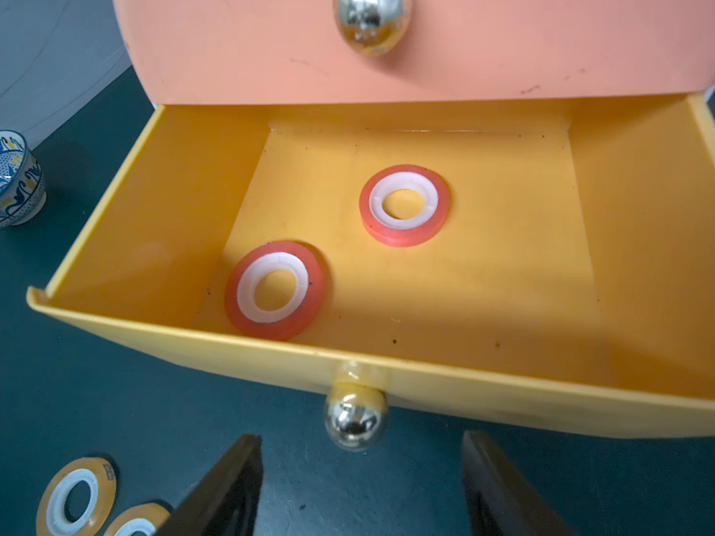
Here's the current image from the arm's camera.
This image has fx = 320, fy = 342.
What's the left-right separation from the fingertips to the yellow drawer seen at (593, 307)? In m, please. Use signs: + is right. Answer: 0.118
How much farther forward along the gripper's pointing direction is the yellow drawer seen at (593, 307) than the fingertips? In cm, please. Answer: 7.8
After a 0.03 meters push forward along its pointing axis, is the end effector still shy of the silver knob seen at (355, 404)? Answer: no
